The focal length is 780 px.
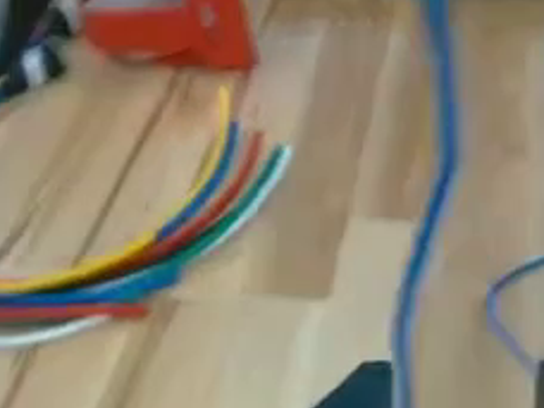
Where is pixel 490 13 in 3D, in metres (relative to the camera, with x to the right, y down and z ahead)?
(0.149, -0.130, 0.522)

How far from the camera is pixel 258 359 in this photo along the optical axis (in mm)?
343

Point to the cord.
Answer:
[440, 194]

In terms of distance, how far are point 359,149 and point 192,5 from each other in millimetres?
139

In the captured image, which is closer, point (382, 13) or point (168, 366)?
point (168, 366)

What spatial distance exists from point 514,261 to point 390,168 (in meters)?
0.094

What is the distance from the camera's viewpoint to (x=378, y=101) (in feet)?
1.538

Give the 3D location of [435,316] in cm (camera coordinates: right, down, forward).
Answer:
(7.5, 5.1, 34.3)

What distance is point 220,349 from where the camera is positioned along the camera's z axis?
1.154 ft

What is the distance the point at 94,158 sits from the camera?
469 mm

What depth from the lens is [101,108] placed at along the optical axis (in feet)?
1.657

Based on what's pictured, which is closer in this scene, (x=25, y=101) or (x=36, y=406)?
(x=36, y=406)

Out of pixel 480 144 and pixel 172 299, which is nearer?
pixel 172 299

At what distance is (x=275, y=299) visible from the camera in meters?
0.368

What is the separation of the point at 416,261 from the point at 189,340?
4.47 inches

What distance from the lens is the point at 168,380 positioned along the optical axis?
34.4 cm

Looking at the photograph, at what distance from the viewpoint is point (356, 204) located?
15.99 inches

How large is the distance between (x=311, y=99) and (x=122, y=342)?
19.7 cm
